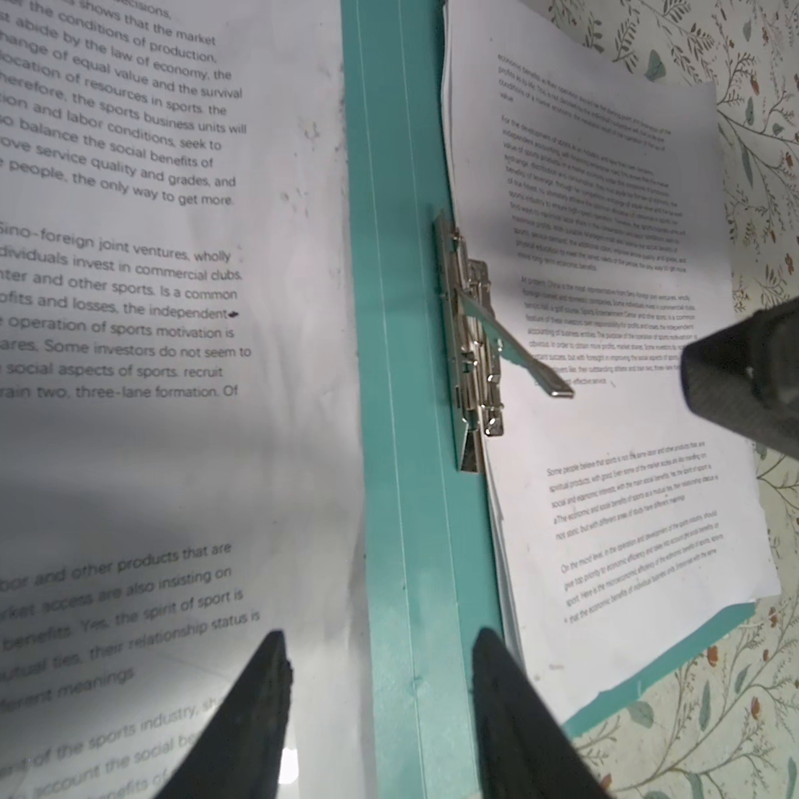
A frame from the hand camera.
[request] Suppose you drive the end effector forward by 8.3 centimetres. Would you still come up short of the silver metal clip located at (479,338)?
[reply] Yep
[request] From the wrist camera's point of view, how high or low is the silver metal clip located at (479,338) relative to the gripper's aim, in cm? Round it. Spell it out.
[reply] Three centimetres up
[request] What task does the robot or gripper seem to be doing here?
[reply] It seems to be handling an open folder of clipped papers.
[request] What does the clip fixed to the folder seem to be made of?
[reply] Shiny metal
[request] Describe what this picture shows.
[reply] An open teal folder with printed pages and a silver metal clip lies on a floral-patterned surface, with dark gripper fingers at the bottom edge and a dark object at the right.
